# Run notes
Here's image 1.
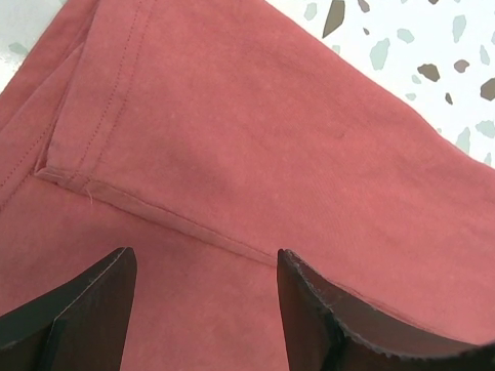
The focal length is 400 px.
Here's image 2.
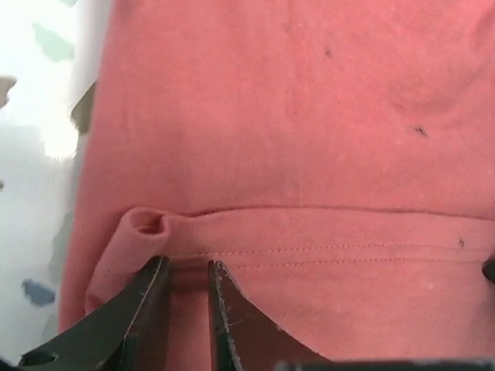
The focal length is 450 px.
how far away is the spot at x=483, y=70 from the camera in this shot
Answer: 22.5 centimetres, roughly.
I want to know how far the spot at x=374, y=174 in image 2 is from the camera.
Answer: 19.2 centimetres, roughly.
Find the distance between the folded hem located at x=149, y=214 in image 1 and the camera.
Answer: 19.4 centimetres.
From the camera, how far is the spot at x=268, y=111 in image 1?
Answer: Roughly 22.1 centimetres.
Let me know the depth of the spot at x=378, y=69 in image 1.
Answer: It's about 25.1 centimetres away.
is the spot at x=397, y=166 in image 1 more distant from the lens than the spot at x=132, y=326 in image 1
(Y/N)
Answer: Y
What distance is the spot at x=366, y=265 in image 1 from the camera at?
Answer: About 25.0 centimetres from the camera.
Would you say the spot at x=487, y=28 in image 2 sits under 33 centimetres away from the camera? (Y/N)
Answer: Y
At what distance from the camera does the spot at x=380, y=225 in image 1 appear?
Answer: 25.4 centimetres or so.
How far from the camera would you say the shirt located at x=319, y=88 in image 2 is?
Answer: 17.8 centimetres.
